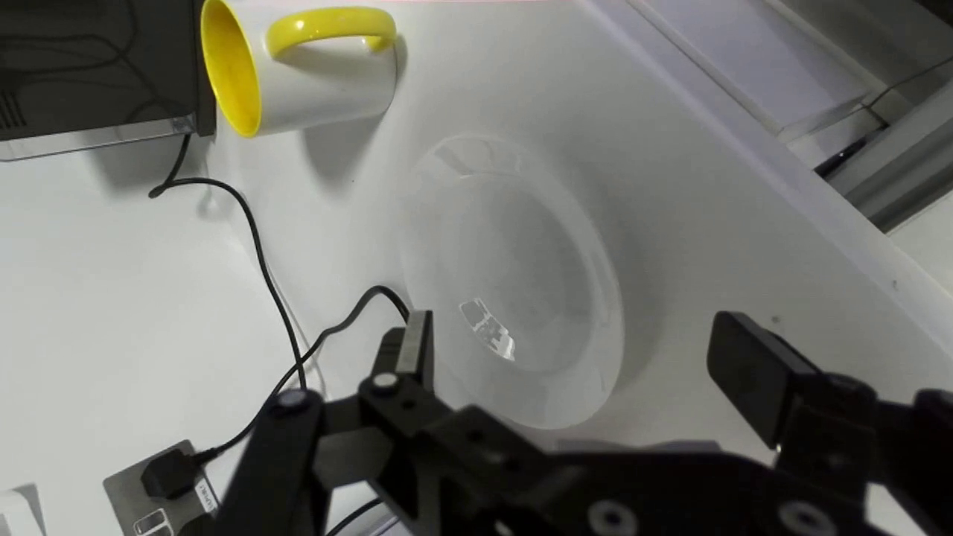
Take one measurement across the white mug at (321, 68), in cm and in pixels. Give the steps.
Physical size ~ 12.4 cm
Endpoints: (207, 68), (397, 68)
Apparent size = 397 - 207 = 190 px
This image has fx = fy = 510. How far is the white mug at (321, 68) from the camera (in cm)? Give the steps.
Depth = focal length * physical size / apparent size = 510 * 12.4 / 190 = 33.3 cm
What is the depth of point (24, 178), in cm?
68.4
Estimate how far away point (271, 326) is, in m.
0.69
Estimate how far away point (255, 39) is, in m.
0.28
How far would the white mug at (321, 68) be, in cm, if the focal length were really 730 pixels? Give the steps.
Depth = focal length * physical size / apparent size = 730 * 12.4 / 190 = 47.6 cm
